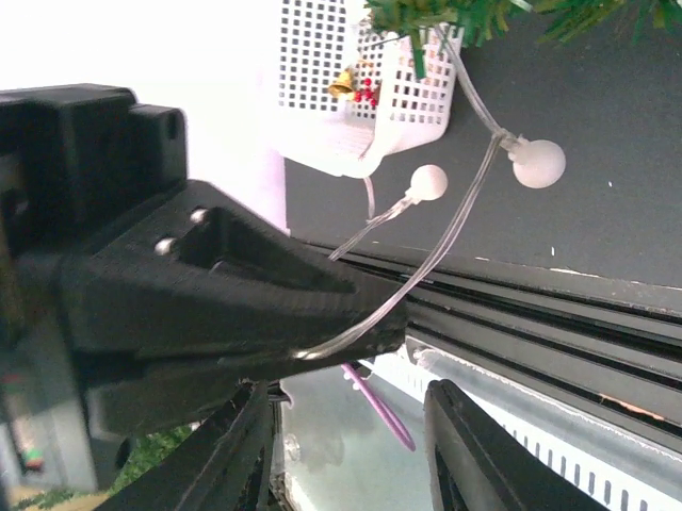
Q1. At what distance from the camera does point [644, 111] appear?
A1. 10 inches.

Q2. I want to know how far point [137, 129] is from the camera.
A2. 5 inches.

Q3. what is distance between point [524, 39] and point [481, 184]
A3. 5 inches.

Q4. Point [481, 184] is how far from the camera?
A4. 15 inches.

Q5. What's the 3D distance point [137, 129] to point [28, 330]?
A5. 2 inches.

Q6. In terms of distance to the camera, which is greater: point [209, 327] or point [524, 39]?
A6. Point [524, 39].

